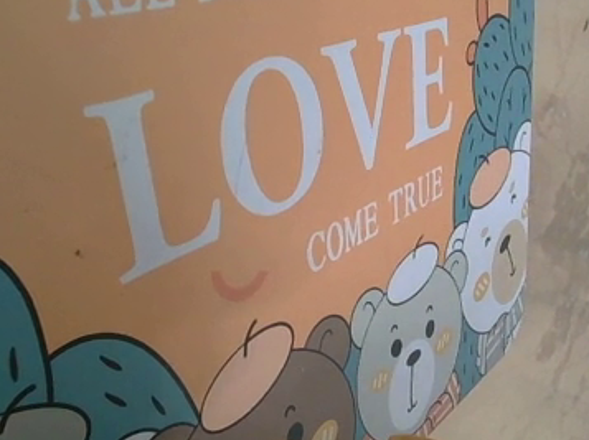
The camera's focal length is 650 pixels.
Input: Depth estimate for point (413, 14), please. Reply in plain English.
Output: Point (413, 14) sits 12.4 cm from the camera.
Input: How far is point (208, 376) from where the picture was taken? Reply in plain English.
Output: In camera coordinates, point (208, 376) has a depth of 10.3 cm.
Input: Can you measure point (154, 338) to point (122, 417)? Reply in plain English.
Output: As the crow flies, point (154, 338) to point (122, 417) is 1.2 cm.
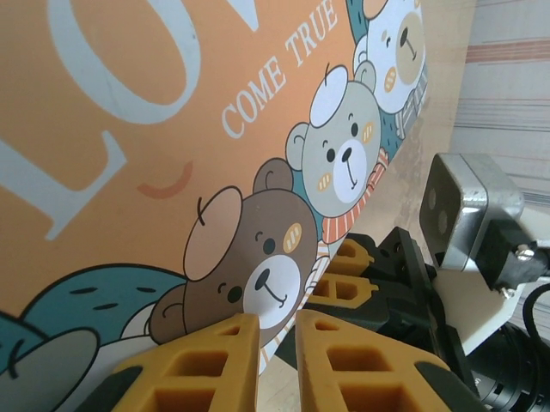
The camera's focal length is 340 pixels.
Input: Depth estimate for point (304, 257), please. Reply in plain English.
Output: Point (304, 257) sits 11.3 cm from the camera.
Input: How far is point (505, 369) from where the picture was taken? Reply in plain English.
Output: In camera coordinates, point (505, 369) has a depth of 15.4 cm.
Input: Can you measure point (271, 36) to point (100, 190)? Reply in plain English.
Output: As the crow flies, point (271, 36) to point (100, 190) is 5.3 cm.
